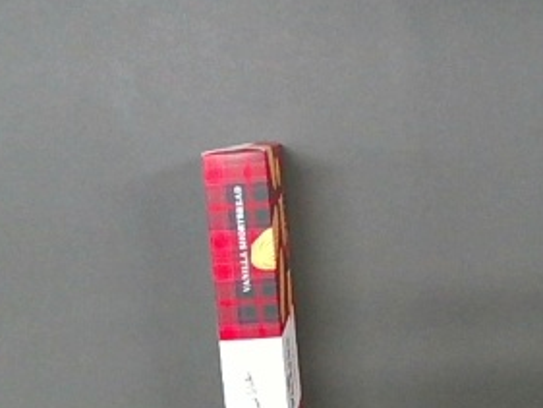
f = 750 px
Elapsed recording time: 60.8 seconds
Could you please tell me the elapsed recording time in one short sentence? The elapsed recording time is 60.8 seconds.
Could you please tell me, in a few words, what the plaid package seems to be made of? Thin cardboard
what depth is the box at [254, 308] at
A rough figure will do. approximately 469 millimeters
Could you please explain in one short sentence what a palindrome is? A palindrome is a word or phrase that reads the same forwards and backwards.
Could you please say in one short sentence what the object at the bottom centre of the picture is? It is a box of vanilla shortbread.
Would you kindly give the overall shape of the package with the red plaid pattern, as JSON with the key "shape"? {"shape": "long rectangular box"}
